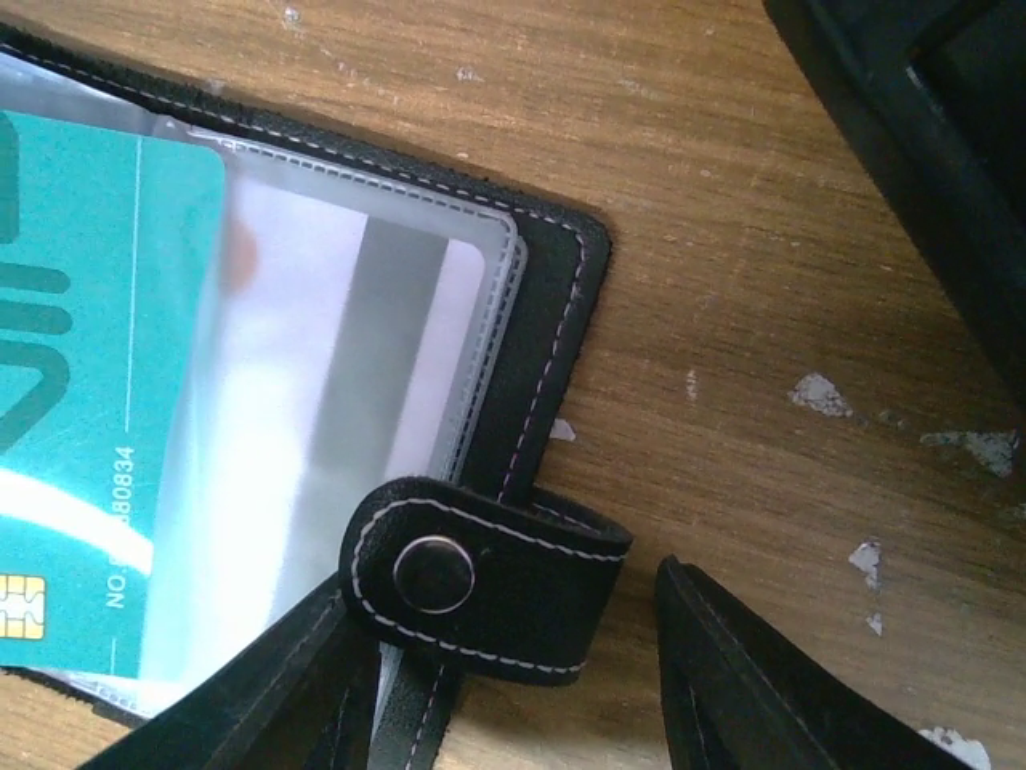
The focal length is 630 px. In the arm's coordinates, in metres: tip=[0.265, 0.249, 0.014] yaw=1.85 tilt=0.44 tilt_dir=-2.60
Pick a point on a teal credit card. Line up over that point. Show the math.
Teal credit card: pixel (108, 212)
Spot straight below the gripper: (518, 603)
Error right in the picture ~ -0.060 m
Error up in the picture ~ 0.060 m
Picture right, in the arm's axes = (cos(yaw), sin(yaw)) = (cos(1.85), sin(1.85)) = (-0.276, 0.961)
Picture up, in the arm's axes = (-sin(yaw), cos(yaw)) = (-0.961, -0.276)
Move = error right * picture right + error up * picture up = -0.060 * (-0.276, 0.961) + 0.060 * (-0.961, -0.276) = (-0.041, -0.074) m
Goal = tip + move = (0.265, 0.249) + (-0.041, -0.074) = (0.224, 0.175) m
Length of the move = sqrt((-0.041)**2 + (-0.074)**2) = 0.085 m
Already lined up (within 0.02 m)? 0.085 >= 0.02, so no
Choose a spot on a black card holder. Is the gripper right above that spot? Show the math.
Black card holder: pixel (565, 239)
Spot straight below the gripper: (518, 603)
Error right in the picture ~ 0.007 m
Error up in the picture ~ 0.054 m
Picture right, in the arm's axes = (cos(yaw), sin(yaw)) = (cos(1.85), sin(1.85)) = (-0.276, 0.961)
Picture up, in the arm's axes = (-sin(yaw), cos(yaw)) = (-0.961, -0.276)
Move = error right * picture right + error up * picture up = 0.007 * (-0.276, 0.961) + 0.054 * (-0.961, -0.276) = (-0.054, -0.008) m
Goal = tip + move = (0.265, 0.249) + (-0.054, -0.008) = (0.211, 0.241) m
Length of the move = sqrt((-0.054)**2 + (-0.008)**2) = 0.055 m
Lined up (within 0.02 m)? 0.055 >= 0.02, so no
